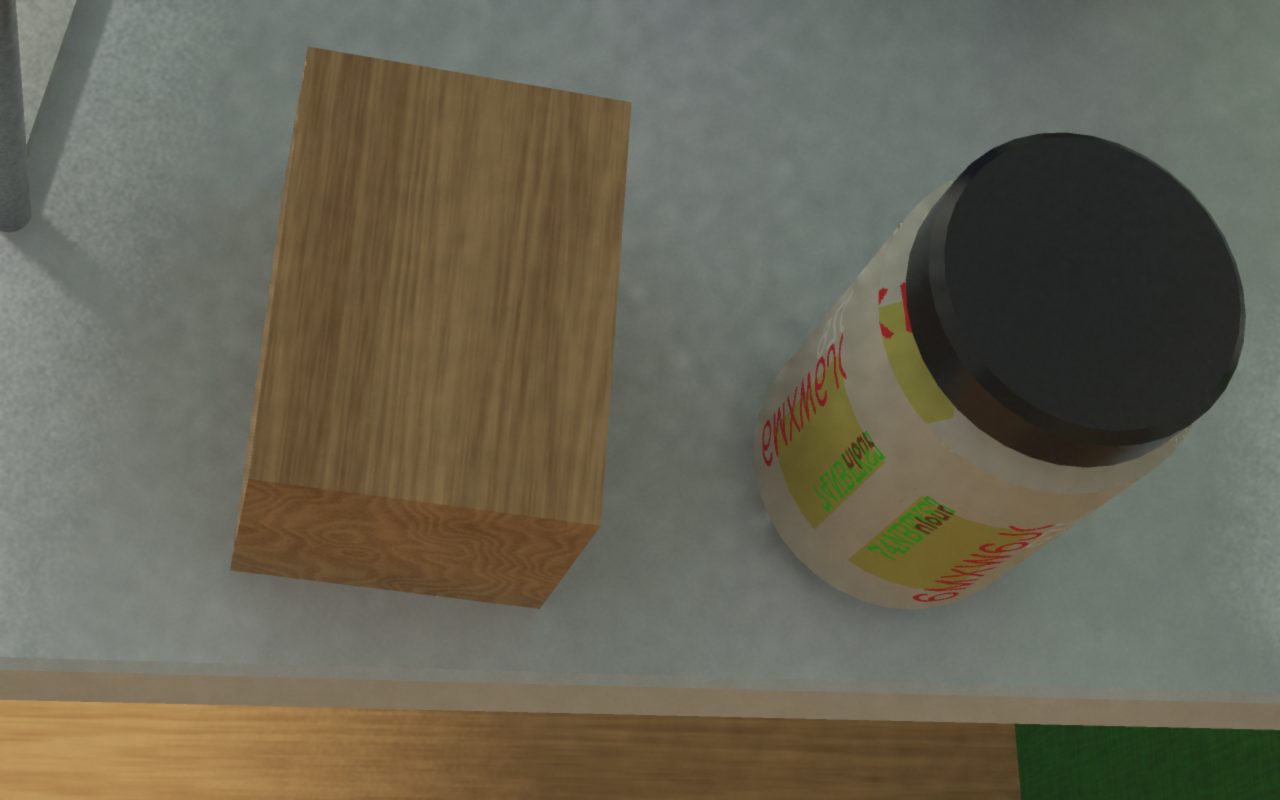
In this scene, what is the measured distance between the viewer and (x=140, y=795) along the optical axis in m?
1.26

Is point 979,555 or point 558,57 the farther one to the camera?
point 558,57

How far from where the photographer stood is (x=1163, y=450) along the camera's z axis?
0.37 metres

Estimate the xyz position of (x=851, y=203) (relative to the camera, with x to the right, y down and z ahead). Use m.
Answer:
(0.047, -0.043, 0.472)

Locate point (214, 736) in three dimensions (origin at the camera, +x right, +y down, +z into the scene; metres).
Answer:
(-0.257, 0.203, 1.286)

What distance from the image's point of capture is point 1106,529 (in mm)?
458

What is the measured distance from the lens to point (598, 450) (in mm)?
376

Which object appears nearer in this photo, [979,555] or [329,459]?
[329,459]

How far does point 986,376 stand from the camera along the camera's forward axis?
1.136 ft

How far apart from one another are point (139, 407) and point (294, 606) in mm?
50

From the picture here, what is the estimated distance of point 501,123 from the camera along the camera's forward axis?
1.292 feet

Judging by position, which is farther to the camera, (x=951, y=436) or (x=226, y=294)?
(x=226, y=294)

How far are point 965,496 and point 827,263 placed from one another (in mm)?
104

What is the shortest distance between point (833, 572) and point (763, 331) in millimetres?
58

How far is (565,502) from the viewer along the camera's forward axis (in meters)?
0.37

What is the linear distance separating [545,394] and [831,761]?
103.0 cm

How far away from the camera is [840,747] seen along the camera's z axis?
1.38 m
